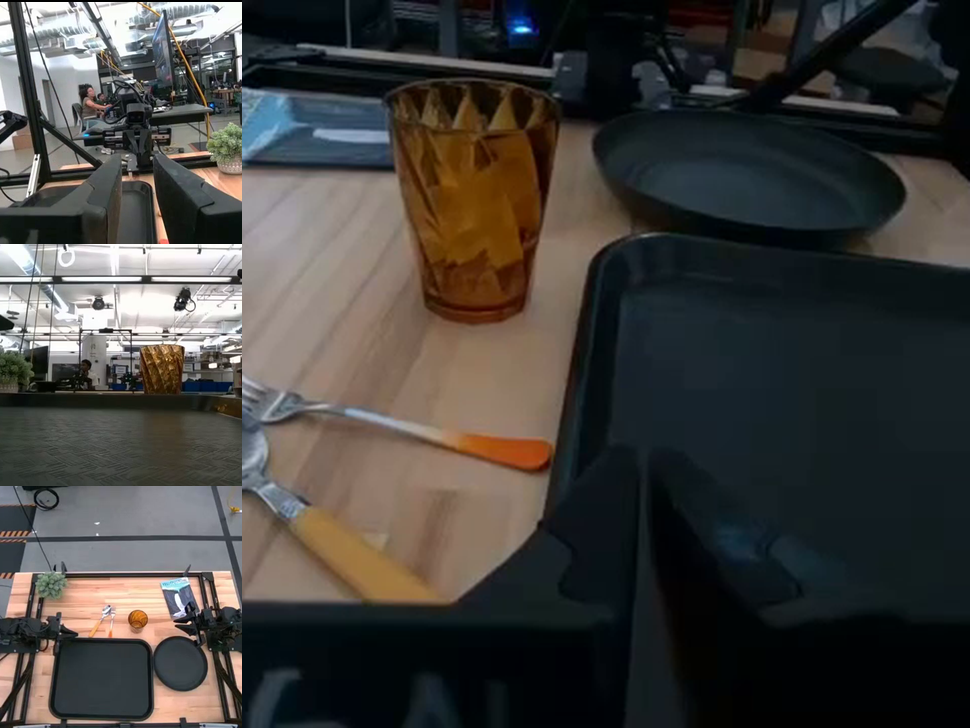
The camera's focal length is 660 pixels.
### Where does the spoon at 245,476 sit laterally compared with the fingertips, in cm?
Left: 15.1 cm.

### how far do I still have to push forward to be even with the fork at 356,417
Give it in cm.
17.5 cm.

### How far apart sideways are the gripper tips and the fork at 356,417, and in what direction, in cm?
Left: 11.8 cm.

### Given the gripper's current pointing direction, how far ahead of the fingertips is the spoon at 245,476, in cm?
13.5 cm.

